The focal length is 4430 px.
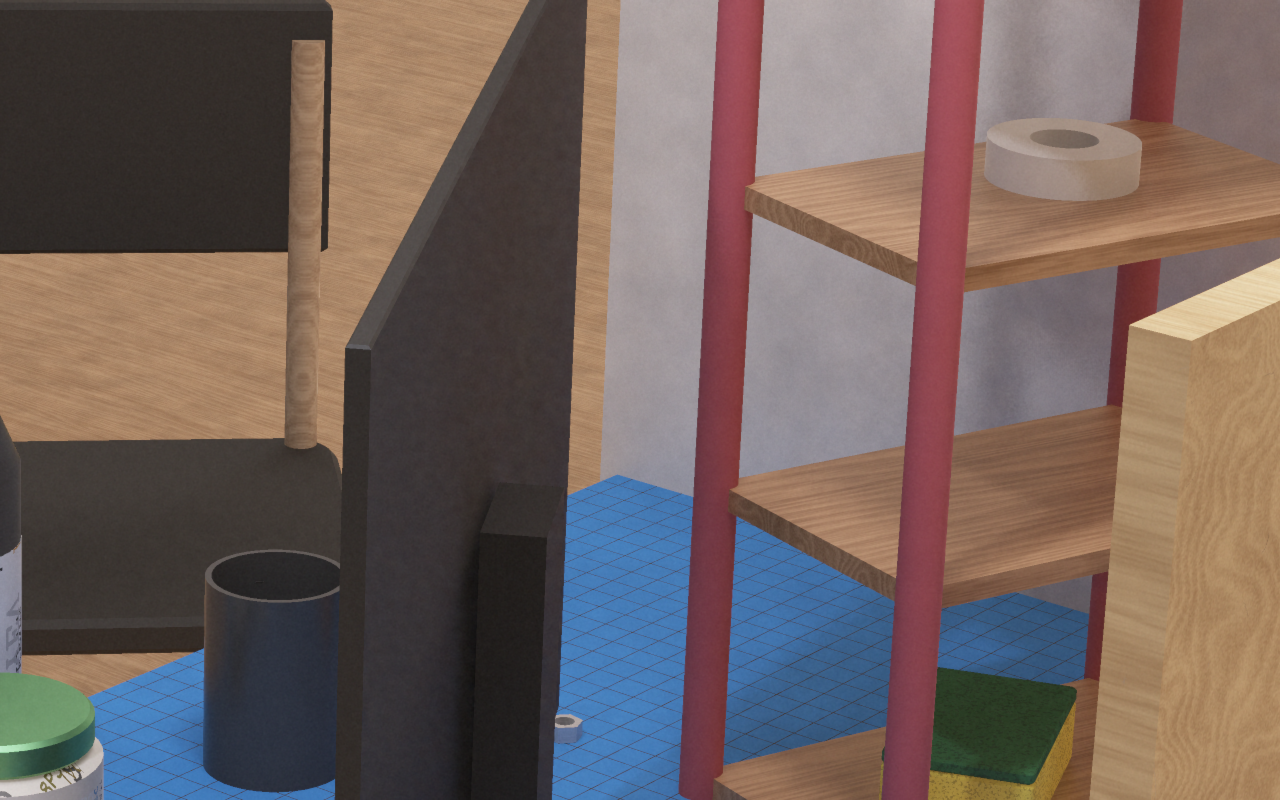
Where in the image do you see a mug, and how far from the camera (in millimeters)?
(271, 670), 2067 millimeters

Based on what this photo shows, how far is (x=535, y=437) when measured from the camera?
1.82 metres

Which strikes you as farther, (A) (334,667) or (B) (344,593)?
(A) (334,667)

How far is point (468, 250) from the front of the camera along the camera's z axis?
155.3cm

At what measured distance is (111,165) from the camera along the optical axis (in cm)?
372.1

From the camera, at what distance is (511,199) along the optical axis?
1.67 metres

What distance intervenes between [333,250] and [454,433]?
4375 millimetres

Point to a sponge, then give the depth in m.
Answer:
[998, 737], 2.065 m

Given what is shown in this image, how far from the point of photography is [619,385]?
250.4cm

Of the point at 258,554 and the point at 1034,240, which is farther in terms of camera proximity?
the point at 258,554

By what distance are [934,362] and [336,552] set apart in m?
1.74

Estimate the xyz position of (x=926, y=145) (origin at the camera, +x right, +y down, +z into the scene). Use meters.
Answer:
(0.121, -0.107, 1.870)

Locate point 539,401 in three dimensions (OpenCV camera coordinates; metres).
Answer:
(-0.041, 0.001, 1.828)

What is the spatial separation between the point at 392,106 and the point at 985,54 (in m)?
4.34

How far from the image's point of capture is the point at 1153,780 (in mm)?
1269

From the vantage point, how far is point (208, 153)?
3731 millimetres

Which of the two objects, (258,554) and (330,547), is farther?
(330,547)

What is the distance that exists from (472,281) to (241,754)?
22.36 inches

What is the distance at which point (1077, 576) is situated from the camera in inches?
78.40
